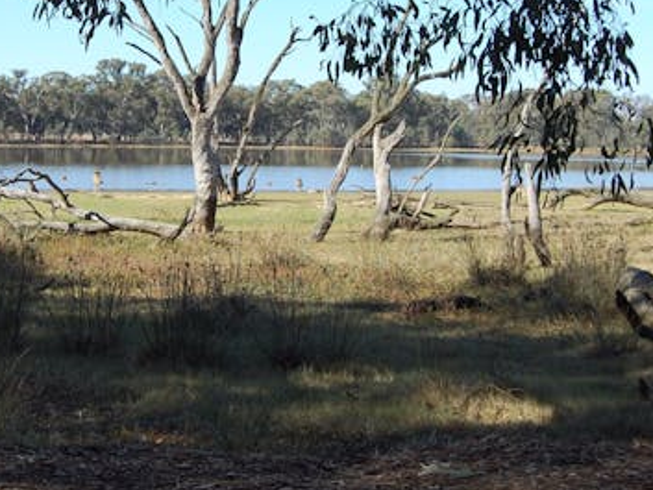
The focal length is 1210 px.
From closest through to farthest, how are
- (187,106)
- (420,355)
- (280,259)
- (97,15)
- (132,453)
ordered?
(132,453) → (97,15) → (420,355) → (280,259) → (187,106)

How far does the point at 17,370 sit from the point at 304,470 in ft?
9.41

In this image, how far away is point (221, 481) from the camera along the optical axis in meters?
4.98

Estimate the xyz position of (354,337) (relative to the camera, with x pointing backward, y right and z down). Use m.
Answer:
(-9.58, 0.21, 0.72)

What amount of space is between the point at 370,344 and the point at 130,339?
184cm

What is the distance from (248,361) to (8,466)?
361 centimetres

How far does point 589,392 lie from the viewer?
310 inches

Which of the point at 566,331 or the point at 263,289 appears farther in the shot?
the point at 263,289

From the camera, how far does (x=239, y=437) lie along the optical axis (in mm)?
6349

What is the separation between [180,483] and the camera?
193 inches

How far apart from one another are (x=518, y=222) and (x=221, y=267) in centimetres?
873

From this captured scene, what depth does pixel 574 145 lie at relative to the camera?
6.22 m

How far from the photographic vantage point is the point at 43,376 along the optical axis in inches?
297

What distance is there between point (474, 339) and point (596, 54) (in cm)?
427

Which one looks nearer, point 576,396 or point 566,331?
point 576,396

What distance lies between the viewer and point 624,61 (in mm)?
6146

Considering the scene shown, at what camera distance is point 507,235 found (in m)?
15.3

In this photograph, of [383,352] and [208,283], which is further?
[208,283]

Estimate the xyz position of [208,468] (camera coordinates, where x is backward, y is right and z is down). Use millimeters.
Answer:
(-5259, -511, 957)

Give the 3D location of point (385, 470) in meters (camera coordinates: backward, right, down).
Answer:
(-5.38, 0.25, 0.97)

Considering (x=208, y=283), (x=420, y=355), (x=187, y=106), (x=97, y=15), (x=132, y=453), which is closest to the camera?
(x=132, y=453)

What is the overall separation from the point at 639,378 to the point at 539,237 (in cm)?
698

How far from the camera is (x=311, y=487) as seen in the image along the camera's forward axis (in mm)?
4941
